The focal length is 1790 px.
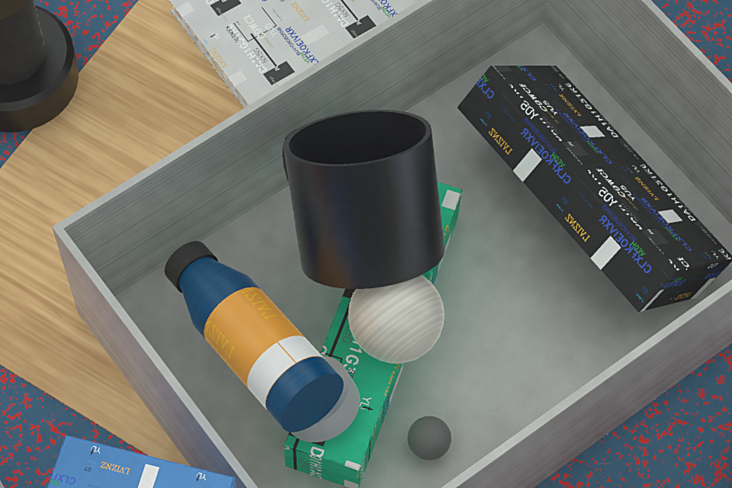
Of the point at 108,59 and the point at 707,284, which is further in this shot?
the point at 108,59

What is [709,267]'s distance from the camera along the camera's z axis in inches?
43.25

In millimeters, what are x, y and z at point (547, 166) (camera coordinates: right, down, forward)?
(112, -48, 1101)

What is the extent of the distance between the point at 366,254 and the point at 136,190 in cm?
14.1

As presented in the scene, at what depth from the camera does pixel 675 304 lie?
1138 mm

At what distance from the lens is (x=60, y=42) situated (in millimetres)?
1180

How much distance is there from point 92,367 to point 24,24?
219 mm

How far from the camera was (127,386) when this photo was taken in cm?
111.0

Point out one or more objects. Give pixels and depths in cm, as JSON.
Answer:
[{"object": "box", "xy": [595, 184], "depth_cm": 108.3}, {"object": "bottle", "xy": [255, 338], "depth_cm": 101.2}]

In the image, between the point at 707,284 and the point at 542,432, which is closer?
the point at 542,432

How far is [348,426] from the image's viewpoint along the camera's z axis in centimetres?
104.1

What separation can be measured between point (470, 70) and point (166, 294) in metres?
0.260

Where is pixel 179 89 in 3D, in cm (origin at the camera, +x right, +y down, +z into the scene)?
(-12.6, -10.4, 120.7)

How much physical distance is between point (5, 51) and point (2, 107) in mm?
44

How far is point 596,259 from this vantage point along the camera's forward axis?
1.087 metres

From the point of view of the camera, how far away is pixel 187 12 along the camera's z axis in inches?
47.96

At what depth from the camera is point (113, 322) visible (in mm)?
1030

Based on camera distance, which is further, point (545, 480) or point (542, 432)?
point (545, 480)
